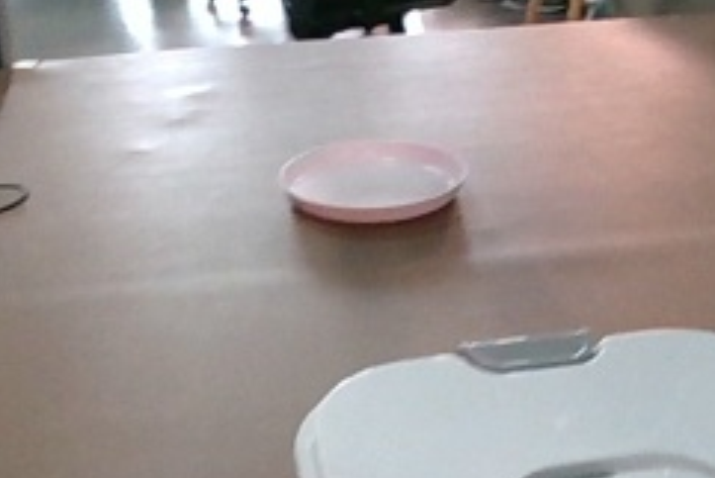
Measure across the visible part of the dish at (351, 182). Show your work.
Actual span ~ 17.9 cm
Edge pixels: (283, 182), (461, 182)
Apparent span = 461 - 283 = 178 px
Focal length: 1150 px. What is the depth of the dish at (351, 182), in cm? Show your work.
Distance = focal length * actual span / apparent span = 1150 * 17.9 / 178 = 115.6 cm
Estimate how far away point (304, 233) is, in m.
1.076
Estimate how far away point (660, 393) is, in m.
0.511
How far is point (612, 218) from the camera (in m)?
1.071
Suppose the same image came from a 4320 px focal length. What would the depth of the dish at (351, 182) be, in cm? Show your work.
Distance = focal length * actual span / apparent span = 4320 * 17.9 / 178 = 434.4 cm
